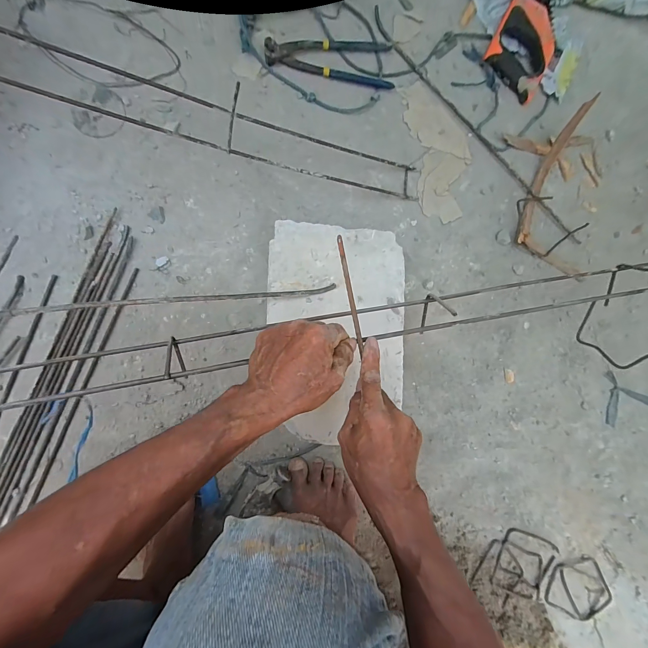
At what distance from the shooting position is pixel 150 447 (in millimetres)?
220

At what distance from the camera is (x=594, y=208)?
0.610 meters

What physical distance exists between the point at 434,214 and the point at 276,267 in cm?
31.3

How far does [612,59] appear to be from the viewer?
63.2 cm

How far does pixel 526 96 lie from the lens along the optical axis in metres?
0.586

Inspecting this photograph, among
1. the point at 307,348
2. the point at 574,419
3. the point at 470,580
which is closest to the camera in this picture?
the point at 307,348

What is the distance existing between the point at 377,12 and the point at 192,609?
818 mm

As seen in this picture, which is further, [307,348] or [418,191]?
[418,191]

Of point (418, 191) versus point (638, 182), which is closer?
point (418, 191)

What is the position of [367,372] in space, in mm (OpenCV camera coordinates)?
(43, 48, 312)

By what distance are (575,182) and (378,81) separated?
41.6cm

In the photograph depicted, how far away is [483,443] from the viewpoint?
0.562 meters

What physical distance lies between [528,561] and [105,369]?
78.4 centimetres

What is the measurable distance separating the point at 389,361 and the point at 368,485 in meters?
0.208

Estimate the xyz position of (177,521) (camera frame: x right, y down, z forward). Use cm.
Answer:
(-21.5, 28.9, 46.3)

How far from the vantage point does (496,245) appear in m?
0.580

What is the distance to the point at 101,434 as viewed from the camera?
0.477 metres

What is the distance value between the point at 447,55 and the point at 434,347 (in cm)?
54.1

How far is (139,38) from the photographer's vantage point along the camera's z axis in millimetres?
506

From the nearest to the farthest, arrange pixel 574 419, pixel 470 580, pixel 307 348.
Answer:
pixel 307 348 → pixel 470 580 → pixel 574 419

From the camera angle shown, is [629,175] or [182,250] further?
[629,175]

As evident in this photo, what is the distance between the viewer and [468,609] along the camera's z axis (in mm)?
276

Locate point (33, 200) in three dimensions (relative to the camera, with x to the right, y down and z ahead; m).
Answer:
(-0.436, -0.186, 0.476)
